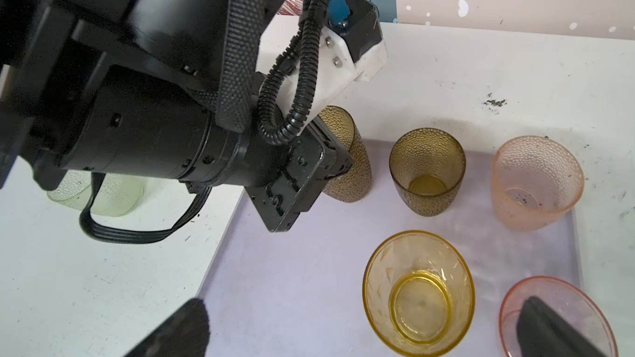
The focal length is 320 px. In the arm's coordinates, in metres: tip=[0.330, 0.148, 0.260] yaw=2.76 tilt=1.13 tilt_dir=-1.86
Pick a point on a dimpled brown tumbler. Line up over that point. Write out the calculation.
Dimpled brown tumbler: at (426, 154)
Going straight down, the gripper lands at: (403, 354)
Gap right in the picture ≈ 0.037 m
Gap up in the picture ≈ 0.181 m
Picture right, in the arm's axes = (cos(yaw), sin(yaw)) = (cos(2.76), sin(2.76)) = (-0.928, 0.372)
Picture up, in the arm's axes = (-sin(yaw), cos(yaw)) = (-0.372, -0.928)
Move = gap right · picture right + gap up · picture up = 0.037 · (-0.928, 0.372) + 0.181 · (-0.372, -0.928) = (-0.102, -0.154) m
Target = tip + move = (0.330, 0.148) + (-0.102, -0.154) = (0.228, -0.006) m
Length of the move = √((-0.102)² + (-0.154)²) = 0.185 m
Lined up before moving (within 0.02 m)? 0.185 ≥ 0.02, so no
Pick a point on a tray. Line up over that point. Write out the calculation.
Tray: at (295, 346)
Going straight down, the gripper lands at: (403, 354)
Gap right in the picture ≈ -0.113 m
Gap up in the picture ≈ 0.015 m
Picture right, in the arm's axes = (cos(yaw), sin(yaw)) = (cos(2.76), sin(2.76)) = (-0.928, 0.372)
Picture up, in the arm's axes = (-sin(yaw), cos(yaw)) = (-0.372, -0.928)
Move = gap right · picture right + gap up · picture up = -0.113 · (-0.928, 0.372) + 0.015 · (-0.372, -0.928) = (0.099, -0.056) m
Target = tip + move = (0.330, 0.148) + (0.099, -0.056) = (0.429, 0.092) m
Length of the move = √(0.099² + (-0.056)²) = 0.114 m
Lined up before moving (within 0.02 m)? 0.114 ≥ 0.02, so no
